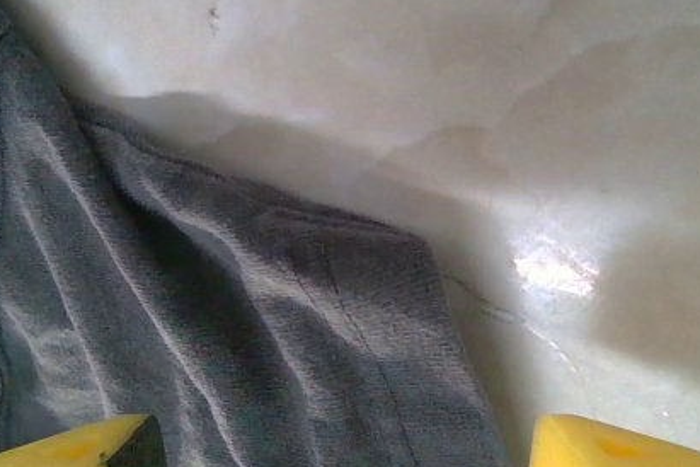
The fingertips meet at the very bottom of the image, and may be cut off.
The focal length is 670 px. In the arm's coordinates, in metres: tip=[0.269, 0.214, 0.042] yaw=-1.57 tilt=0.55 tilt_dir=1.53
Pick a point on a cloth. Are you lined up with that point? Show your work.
Cloth: at (19, 273)
Going straight down, the gripper lands at: (431, 341)
Error right in the image ≈ -0.111 m
Error up in the image ≈ -0.019 m, after correcting for the viewing angle (in raw pixels, the point is above the landing spot)
Image right, in the arm's axes = (cos(yaw), sin(yaw)) = (cos(-1.57), sin(-1.57)) = (0.001, -1.000)
Image up, in the arm's axes = (-sin(yaw), cos(yaw)) = (1.000, 0.001)
Move = error right × image right + error up × image up = -0.111 × (0.001, -1.000) + (-0.019) × (1.000, 0.001) = (-0.019, 0.111) m
New position = tip + move = (0.269, 0.214) + (-0.019, 0.111) = (0.250, 0.325) m
Distance to move = √((-0.019)² + 0.111²) = 0.113 m
Lined up (within 0.02 m)? 0.113 ≥ 0.02, so no
